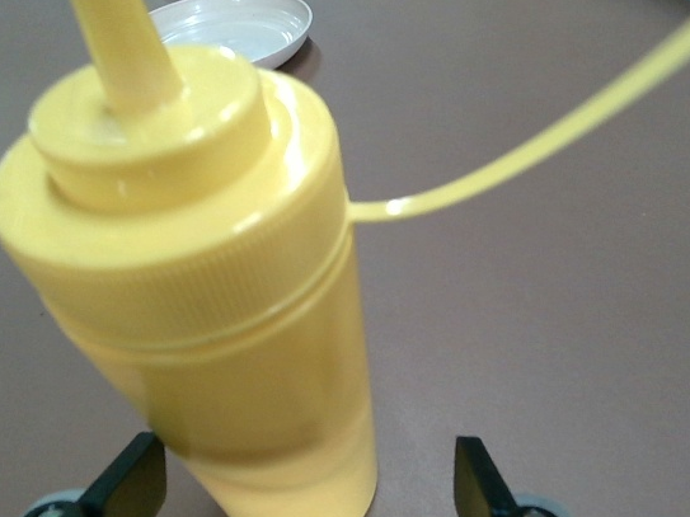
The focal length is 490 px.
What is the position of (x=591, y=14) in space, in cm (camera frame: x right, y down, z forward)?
(23.4, -23.2, 46.7)

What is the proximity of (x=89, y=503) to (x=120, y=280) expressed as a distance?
71 mm

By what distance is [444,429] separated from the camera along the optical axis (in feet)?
0.693

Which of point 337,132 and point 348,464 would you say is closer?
point 348,464

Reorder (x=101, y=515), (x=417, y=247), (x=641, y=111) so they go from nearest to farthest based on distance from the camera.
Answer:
(x=101, y=515)
(x=417, y=247)
(x=641, y=111)

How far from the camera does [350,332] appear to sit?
0.117 meters

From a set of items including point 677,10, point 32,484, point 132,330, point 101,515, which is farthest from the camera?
point 677,10

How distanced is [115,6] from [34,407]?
0.236 m

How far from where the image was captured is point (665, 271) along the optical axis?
0.255 m

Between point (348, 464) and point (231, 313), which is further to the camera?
point (348, 464)

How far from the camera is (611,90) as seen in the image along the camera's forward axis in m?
0.364

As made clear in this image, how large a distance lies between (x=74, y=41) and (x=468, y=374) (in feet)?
1.888

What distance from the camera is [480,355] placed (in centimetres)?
23.4

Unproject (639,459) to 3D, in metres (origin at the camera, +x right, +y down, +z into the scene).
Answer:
(0.119, 0.081, 0.194)

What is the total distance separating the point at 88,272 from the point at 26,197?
0.021 meters

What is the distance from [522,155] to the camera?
1.050 ft

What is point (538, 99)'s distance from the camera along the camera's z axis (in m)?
0.378

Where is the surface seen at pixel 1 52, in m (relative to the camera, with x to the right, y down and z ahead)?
(-0.387, -0.232, 0.556)

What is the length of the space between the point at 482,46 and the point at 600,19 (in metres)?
0.118

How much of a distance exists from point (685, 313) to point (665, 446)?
7.4 centimetres

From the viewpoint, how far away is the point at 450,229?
0.293 meters

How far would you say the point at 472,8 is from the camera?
0.503m

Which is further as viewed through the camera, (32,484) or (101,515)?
(32,484)
